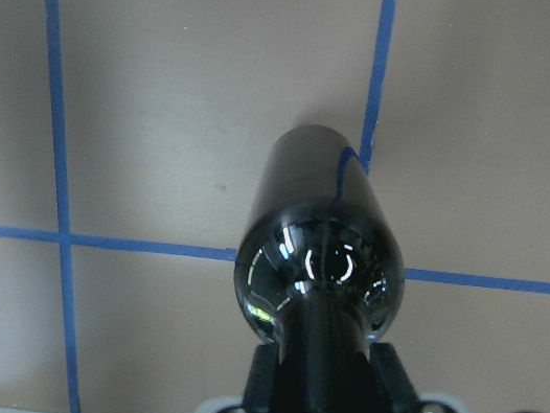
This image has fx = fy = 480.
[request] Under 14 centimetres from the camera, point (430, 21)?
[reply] Nope.
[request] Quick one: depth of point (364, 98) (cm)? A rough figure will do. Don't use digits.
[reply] Thirty-five centimetres.
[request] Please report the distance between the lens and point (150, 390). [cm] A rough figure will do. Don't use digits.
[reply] Forty-six centimetres.
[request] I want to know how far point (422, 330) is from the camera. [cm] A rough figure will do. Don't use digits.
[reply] Forty-one centimetres.
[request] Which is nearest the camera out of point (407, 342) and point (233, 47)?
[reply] Point (233, 47).
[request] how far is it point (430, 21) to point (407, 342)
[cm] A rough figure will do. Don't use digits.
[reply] Twenty-six centimetres.
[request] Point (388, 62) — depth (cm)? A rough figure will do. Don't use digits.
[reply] Thirty-four centimetres.
